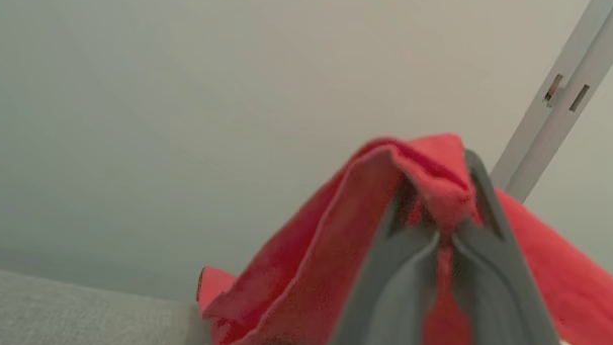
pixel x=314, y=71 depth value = 487 mm.
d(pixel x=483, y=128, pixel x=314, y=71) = 195 mm.
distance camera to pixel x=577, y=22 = 452 mm.
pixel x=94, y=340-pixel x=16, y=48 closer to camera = Pixel x=94, y=340.
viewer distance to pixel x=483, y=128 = 518 mm.
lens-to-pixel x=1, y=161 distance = 537 mm.
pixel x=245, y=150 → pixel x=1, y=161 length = 223 mm.
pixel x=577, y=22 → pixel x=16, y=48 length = 525 mm.
